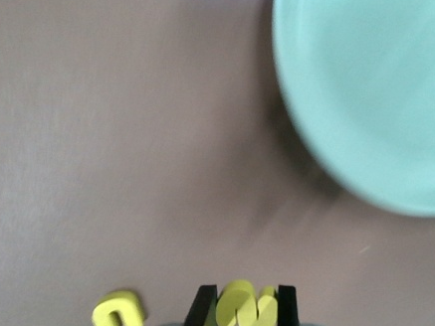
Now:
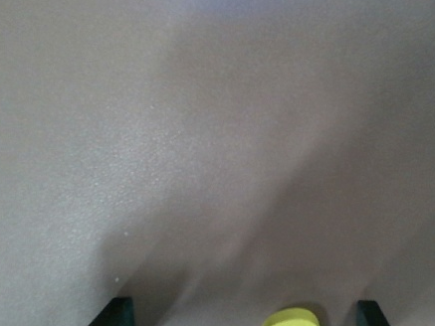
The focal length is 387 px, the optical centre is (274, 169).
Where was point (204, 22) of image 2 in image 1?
[32, 101]
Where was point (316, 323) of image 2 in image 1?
[133, 300]
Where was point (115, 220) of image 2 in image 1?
out of view
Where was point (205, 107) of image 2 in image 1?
[38, 160]
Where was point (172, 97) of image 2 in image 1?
[12, 153]
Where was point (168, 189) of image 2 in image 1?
[16, 216]
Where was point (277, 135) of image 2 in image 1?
[94, 177]
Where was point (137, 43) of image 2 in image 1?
out of view
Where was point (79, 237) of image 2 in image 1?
out of view
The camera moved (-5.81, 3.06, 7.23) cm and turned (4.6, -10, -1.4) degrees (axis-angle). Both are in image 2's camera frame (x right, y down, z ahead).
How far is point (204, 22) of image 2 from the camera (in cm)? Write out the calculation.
Same point in image 1: (32, 101)
Lens distortion: small
Corrected for the turn = (32, 101) rotated by (-4.6, 10, 1.4) degrees = (121, 133)
Shift in y = 133 - 22 = 111 px
Pixels from centre = 133 - 169 = -36 px
Depth = (focal length · move down - pixels from centre · move ahead) / shift = (387 · 3.06 - (-36) · 7.23) / 111 = (1184.22 - (-260.28)) / 111 = 1444.5 / 111 = 13.0 cm
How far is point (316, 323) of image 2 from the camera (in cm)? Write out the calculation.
Same point in image 1: (133, 300)
Lens distortion: small
Corrected for the turn = (133, 300) rotated by (-4.6, 10, 1.4) degrees = (199, 326)
Shift in x = 199 - 316 = -117 px
Pixels from centre = 199 - 274 = -75 px
Depth = (focal length · move right - pixels from centre · move ahead) / shift = (387 · (-5.81) - (-75) · 7.23) / (-117) = (-2248.47 - (-542.25)) / (-117) = -1706.22 / (-117) = 14.6 cm
